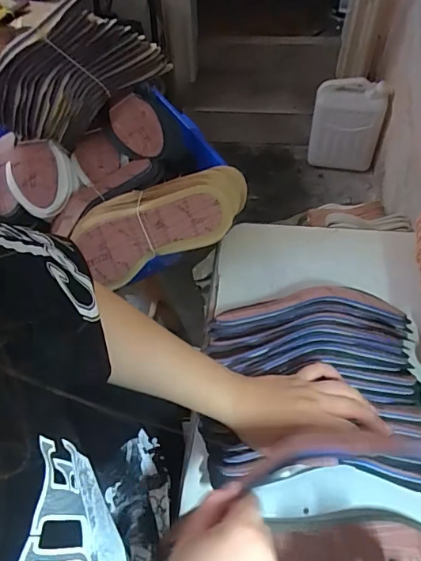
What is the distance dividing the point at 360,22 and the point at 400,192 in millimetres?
645

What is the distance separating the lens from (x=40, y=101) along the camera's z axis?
0.785 metres

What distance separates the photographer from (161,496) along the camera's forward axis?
44.3cm

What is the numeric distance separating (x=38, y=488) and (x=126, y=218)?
0.422 meters

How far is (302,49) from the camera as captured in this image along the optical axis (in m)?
1.834

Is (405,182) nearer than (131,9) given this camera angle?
Yes

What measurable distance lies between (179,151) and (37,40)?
294 millimetres

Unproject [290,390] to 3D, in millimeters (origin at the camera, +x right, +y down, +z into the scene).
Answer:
(84, 115, 467)

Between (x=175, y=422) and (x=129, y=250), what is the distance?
0.788ft

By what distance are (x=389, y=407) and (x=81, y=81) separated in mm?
708

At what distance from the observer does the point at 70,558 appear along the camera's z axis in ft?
0.790

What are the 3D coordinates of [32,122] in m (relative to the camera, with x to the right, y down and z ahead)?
(-0.322, -0.285, 0.805)

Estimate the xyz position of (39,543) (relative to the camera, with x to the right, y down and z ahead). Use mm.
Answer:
(-88, 136, 226)

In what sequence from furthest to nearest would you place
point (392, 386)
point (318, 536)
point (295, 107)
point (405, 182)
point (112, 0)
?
1. point (295, 107)
2. point (112, 0)
3. point (405, 182)
4. point (392, 386)
5. point (318, 536)

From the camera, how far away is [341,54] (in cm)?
176.2

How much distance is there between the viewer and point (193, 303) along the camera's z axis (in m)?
1.575

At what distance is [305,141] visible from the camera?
2002 mm

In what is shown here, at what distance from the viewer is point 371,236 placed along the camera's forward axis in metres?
0.695

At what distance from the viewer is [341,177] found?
186.7 cm

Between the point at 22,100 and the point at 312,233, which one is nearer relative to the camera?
the point at 312,233

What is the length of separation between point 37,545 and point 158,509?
0.754 ft

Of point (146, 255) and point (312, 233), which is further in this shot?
point (312, 233)

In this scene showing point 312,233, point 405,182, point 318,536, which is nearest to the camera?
point 318,536
